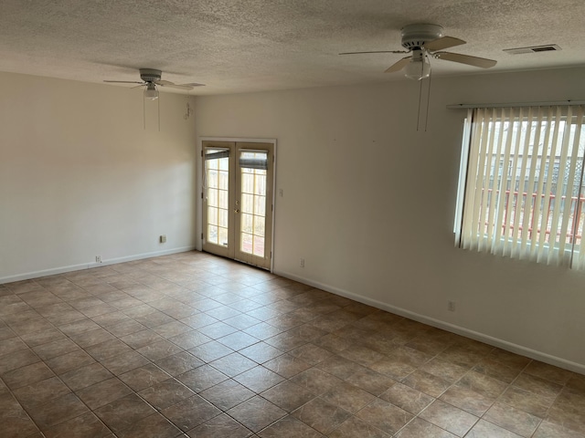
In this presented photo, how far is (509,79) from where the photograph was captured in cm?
407

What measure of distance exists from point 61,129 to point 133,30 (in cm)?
348

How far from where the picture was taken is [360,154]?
5281 millimetres

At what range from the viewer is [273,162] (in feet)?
20.7

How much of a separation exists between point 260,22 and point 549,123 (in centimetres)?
279

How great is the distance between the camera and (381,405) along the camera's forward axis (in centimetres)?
329

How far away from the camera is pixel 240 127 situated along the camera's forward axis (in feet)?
22.1

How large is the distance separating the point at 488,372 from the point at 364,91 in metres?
3.33

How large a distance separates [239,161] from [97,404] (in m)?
4.38

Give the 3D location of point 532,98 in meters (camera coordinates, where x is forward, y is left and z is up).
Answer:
(3.95, -2.22, 1.12)

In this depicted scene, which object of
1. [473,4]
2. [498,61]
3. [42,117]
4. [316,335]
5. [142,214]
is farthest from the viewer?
[142,214]

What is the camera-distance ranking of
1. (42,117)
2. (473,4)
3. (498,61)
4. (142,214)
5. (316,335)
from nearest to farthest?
(473,4)
(498,61)
(316,335)
(42,117)
(142,214)

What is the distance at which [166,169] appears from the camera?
7.18m

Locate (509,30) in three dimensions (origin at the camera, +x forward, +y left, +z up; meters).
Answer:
(2.75, -1.40, 1.21)

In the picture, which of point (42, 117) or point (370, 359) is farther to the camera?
point (42, 117)

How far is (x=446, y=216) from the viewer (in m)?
4.62

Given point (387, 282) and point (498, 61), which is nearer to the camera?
point (498, 61)

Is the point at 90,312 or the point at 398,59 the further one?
the point at 90,312

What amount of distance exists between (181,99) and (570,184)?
5.78m

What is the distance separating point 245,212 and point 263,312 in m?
2.31

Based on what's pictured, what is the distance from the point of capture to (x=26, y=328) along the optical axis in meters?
4.34

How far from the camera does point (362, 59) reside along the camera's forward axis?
12.3ft

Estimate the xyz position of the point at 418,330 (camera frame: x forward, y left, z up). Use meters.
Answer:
(4.71, -1.38, -1.23)
